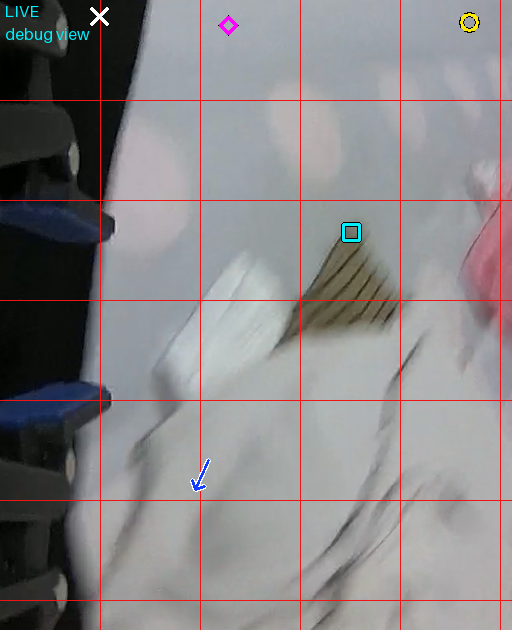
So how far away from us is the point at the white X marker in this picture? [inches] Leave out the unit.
11.4

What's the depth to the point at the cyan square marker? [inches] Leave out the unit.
16.3

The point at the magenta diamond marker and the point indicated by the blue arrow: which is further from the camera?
point at the magenta diamond marker

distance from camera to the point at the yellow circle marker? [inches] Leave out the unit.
26.7

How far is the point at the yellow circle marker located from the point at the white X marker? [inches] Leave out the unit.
23.2

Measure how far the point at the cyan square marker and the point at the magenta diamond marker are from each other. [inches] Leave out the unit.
6.7

